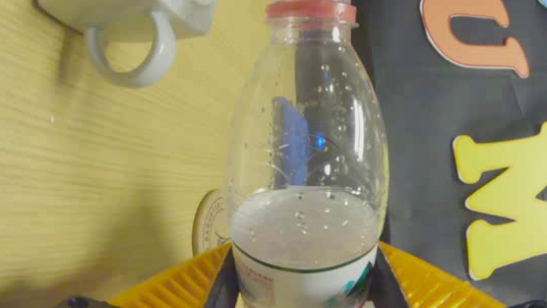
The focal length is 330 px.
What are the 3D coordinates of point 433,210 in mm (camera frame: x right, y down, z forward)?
(311, 139, 583)

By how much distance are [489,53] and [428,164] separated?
1.268 ft

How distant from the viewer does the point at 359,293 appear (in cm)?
11.9

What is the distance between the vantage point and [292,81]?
0.323ft

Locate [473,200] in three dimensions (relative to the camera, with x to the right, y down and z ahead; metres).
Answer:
(0.399, 0.125, 0.568)

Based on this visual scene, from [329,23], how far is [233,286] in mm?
122

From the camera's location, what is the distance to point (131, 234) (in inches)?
8.27

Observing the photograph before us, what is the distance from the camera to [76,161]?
6.62 inches

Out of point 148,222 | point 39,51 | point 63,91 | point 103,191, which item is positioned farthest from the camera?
point 148,222

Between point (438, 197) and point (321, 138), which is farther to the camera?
point (438, 197)

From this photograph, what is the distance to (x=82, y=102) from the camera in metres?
0.174

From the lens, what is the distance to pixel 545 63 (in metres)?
0.619

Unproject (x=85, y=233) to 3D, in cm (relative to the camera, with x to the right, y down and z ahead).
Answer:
(-11.3, 5.8, 16.7)

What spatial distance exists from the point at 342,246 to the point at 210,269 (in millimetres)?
55

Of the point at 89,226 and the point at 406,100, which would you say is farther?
the point at 406,100

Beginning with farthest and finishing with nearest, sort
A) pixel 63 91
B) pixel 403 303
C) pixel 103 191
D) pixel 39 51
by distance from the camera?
pixel 103 191 > pixel 63 91 > pixel 39 51 > pixel 403 303

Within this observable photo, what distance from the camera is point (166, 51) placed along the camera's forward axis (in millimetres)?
123

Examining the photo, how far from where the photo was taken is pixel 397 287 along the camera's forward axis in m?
0.103

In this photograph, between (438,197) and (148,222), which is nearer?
(148,222)

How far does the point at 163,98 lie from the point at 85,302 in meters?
0.214

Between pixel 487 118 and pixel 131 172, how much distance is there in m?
0.701

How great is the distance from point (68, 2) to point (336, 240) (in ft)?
0.557

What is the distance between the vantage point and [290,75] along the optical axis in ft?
0.324
